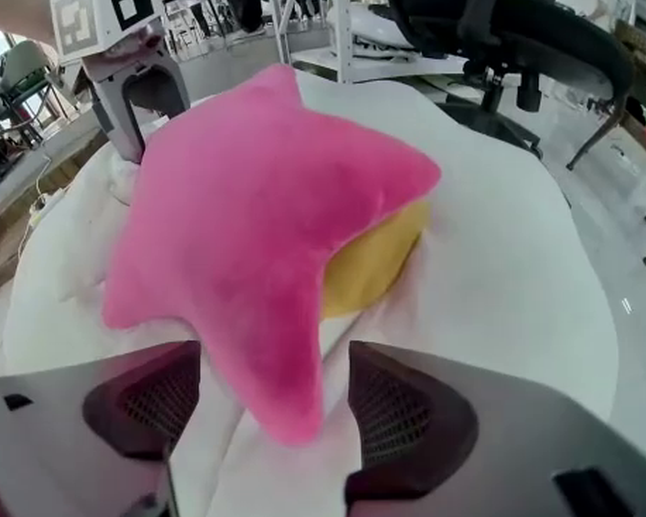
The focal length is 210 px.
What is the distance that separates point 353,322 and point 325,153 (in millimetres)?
137

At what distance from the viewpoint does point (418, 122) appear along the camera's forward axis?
0.920 feet

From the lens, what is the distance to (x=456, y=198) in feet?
0.68

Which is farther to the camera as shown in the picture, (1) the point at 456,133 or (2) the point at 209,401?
(1) the point at 456,133

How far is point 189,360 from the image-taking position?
7.6cm

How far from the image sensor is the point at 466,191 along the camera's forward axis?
0.676 feet

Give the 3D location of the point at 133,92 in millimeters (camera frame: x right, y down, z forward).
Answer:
(-216, -197, 143)

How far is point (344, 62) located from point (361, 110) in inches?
19.21

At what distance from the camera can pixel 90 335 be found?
0.15 metres

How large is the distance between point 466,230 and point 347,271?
0.379 ft

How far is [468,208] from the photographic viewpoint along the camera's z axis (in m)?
0.20

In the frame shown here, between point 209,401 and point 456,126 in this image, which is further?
point 456,126

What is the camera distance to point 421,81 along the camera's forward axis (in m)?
0.98

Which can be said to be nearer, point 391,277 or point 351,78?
point 391,277

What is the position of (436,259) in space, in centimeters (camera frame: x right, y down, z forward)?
(9.8, 0.2, 18.1)

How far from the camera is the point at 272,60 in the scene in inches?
33.50

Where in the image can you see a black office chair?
(490, 9)

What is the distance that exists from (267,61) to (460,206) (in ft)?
4.13
